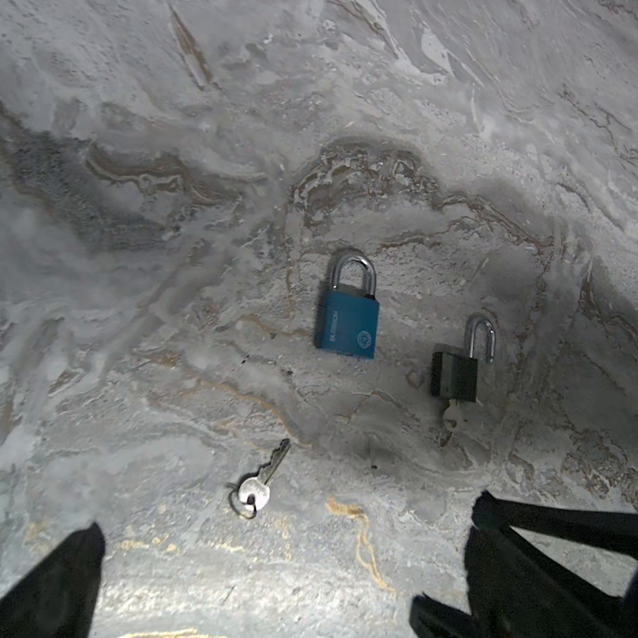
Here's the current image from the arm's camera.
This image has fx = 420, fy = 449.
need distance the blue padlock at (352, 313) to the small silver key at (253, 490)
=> Roughly 4.5in.
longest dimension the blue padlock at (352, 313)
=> Roughly 2.5in.
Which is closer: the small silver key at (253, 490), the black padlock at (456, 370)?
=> The small silver key.
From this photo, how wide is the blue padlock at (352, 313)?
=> Roughly 1.4in.
